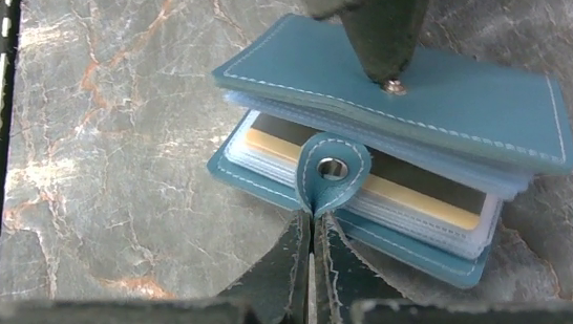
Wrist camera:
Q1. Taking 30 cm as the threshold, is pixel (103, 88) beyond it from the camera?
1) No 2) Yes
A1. 1)

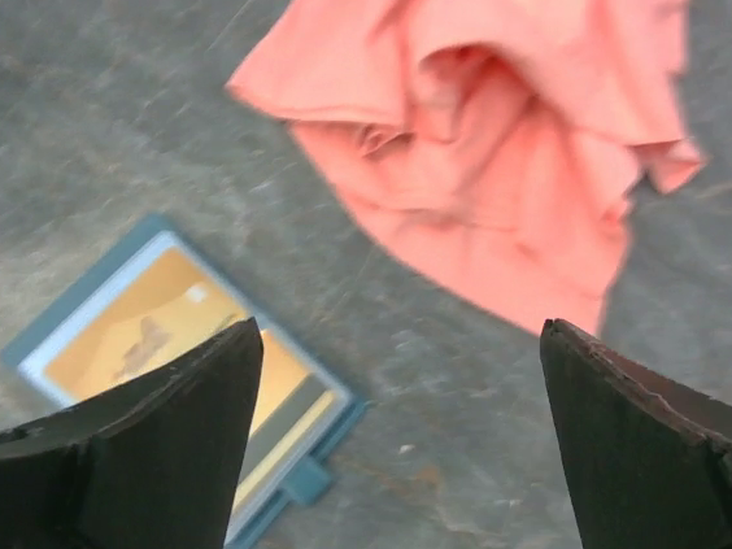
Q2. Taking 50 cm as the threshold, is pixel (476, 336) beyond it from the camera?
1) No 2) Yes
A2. 1)

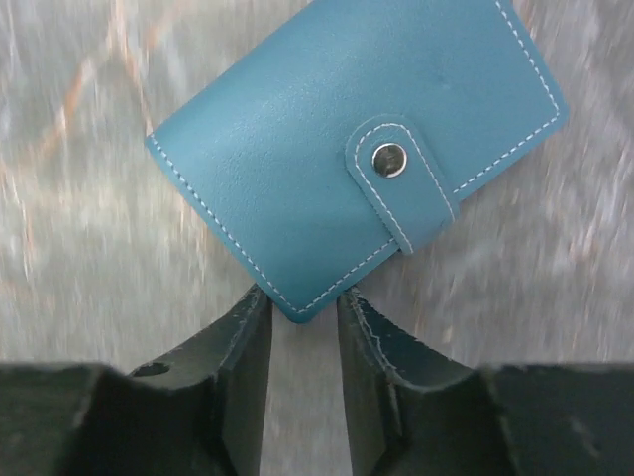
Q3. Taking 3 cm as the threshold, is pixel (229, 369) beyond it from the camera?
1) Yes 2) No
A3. 1)

